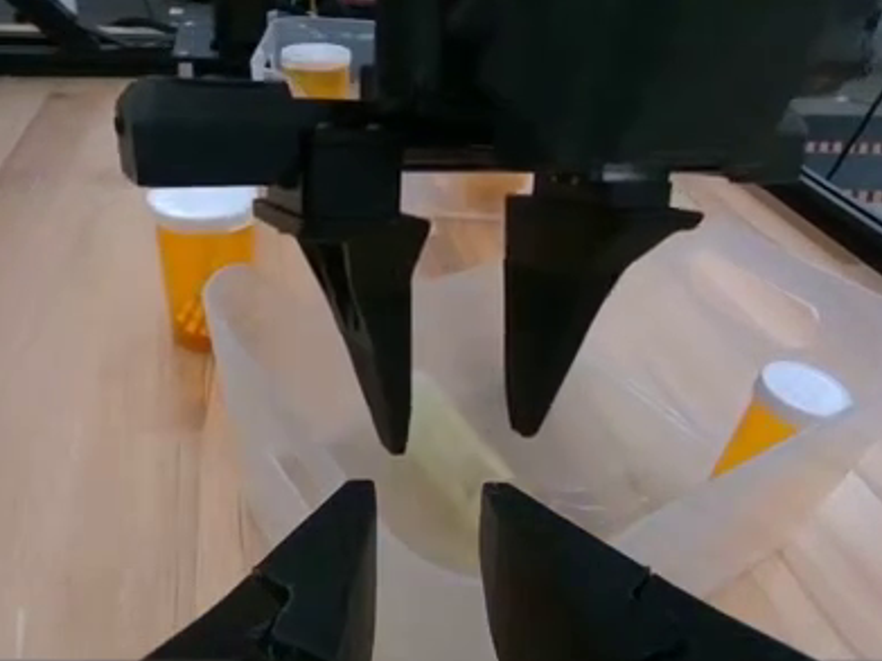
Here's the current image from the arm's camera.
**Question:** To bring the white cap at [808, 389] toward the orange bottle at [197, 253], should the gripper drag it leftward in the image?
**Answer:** Yes.

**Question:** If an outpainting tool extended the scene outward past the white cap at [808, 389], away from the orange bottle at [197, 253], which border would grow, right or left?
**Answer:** Right.

